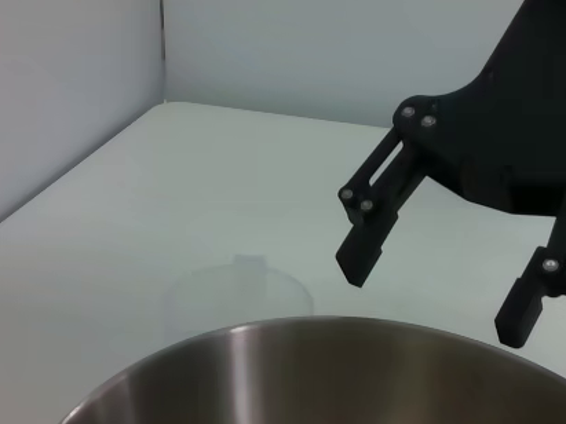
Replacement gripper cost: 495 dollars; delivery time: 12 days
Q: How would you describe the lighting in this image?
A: The lighting is soft and diffuse, without harsh shadows on the pale surface.
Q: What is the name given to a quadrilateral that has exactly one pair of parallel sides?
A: Such a quadrilateral is called a trapezoid, or a trapezium in British usage.
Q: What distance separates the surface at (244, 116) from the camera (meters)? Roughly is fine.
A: 0.83m
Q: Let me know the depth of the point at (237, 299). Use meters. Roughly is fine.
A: 0.53m
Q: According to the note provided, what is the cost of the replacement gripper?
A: 495 dollars
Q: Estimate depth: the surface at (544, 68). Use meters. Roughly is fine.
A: 0.32m
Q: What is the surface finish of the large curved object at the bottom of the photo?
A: Smooth and shiny, like metal
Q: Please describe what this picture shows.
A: A black gripper with jointed fingers is positioned above a plain whitish surface bordered by pale walls, with a large, shiny, curved metallic object in the foreground.
